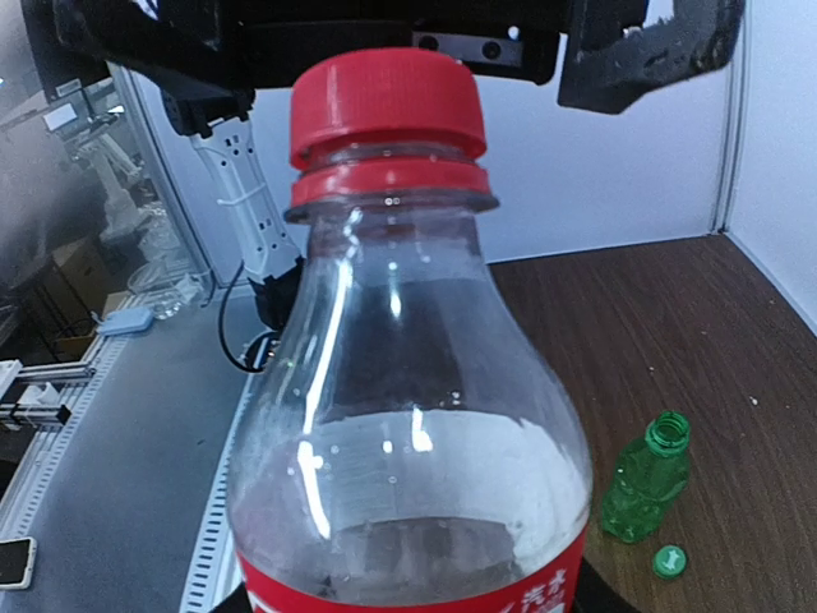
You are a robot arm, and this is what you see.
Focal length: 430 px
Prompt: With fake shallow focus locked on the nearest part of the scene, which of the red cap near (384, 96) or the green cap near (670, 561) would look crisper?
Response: The red cap.

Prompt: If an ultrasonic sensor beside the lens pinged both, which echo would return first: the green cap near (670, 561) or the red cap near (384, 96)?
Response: The red cap.

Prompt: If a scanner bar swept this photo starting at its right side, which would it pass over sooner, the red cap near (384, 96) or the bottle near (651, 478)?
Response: The bottle.

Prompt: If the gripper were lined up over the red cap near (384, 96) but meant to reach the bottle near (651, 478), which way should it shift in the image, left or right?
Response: Right.

